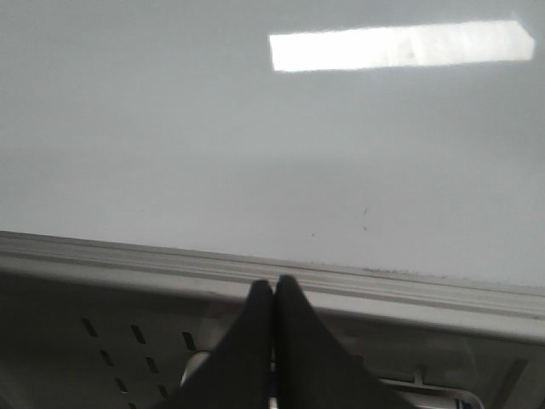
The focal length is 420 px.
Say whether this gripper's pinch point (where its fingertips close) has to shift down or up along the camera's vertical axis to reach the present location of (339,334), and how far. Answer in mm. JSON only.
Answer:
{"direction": "down", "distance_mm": 46}

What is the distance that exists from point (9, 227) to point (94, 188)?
63 mm

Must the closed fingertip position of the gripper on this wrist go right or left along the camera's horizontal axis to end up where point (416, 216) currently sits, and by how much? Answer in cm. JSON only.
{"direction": "right", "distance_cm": 7.3}

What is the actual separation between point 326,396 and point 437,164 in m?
0.174

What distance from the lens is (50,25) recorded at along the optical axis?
0.224 metres

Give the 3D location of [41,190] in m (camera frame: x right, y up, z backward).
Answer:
(-0.138, 0.003, -0.247)

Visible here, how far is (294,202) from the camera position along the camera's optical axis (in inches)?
8.99

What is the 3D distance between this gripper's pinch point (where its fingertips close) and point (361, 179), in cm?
11.9

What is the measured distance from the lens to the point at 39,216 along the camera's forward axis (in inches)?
9.84

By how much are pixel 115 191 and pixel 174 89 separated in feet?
0.224

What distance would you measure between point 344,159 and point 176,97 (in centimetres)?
9.6

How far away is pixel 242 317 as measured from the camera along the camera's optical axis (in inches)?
3.58

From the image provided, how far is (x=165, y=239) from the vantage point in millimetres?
245

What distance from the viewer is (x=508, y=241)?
0.705 ft

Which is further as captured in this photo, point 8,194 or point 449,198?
point 8,194

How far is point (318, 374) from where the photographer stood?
0.070m

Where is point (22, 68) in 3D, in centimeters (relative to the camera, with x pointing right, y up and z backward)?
(-13.9, 7.0, -23.1)

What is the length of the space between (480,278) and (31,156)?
259 millimetres

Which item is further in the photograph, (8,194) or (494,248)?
(8,194)

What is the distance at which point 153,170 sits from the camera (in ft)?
0.770

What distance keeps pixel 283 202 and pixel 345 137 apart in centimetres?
4.8

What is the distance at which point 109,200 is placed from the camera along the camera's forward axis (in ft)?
0.795

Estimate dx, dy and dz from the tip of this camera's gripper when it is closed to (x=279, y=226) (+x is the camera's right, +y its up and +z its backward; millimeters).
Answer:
(1, 15, -115)

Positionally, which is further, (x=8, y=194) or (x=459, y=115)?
(x=8, y=194)

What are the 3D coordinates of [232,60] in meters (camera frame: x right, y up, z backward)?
(-0.023, 0.070, -0.216)
